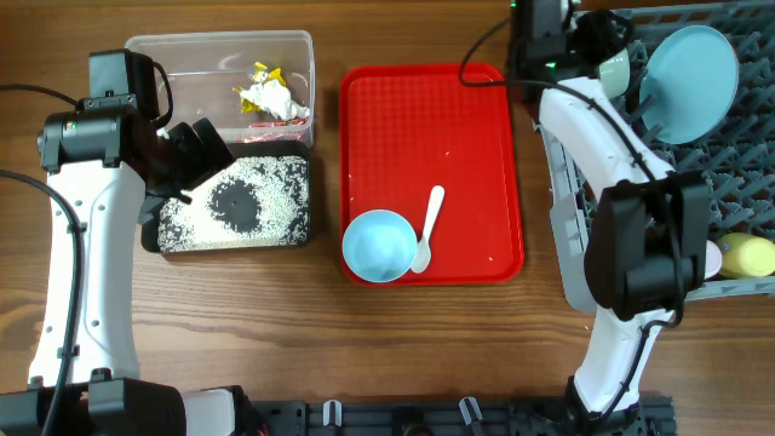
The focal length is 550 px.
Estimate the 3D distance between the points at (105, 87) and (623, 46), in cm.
62.8
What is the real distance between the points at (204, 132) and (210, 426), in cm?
34.4
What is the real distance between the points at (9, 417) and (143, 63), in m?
0.344
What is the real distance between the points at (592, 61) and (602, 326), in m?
0.365
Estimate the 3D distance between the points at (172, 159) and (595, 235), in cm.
44.3
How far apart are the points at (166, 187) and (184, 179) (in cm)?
2.9
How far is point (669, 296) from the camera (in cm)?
52.7
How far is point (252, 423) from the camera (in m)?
0.723
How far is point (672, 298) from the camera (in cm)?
53.2
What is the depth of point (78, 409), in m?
0.445
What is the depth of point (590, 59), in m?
0.752
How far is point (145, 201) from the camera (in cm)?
64.4
